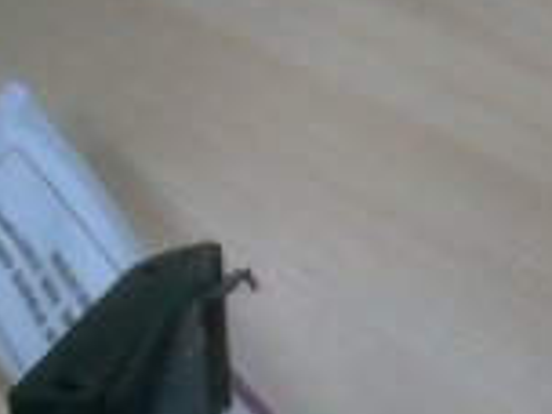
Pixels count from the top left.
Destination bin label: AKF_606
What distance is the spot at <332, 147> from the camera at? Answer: Around 7.7 inches
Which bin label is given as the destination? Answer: AKF_606
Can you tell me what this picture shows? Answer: A dark gripper part reaches over a light wood-grain surface, next to a whitish item with blurry dark printing at the left edge.
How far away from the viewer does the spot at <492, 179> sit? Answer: Around 7.1 inches
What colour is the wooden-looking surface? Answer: Light tan
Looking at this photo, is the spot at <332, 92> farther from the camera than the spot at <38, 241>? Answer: Yep
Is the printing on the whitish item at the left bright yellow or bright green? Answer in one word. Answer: Neither
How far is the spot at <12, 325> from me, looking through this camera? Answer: Around 6.2 inches
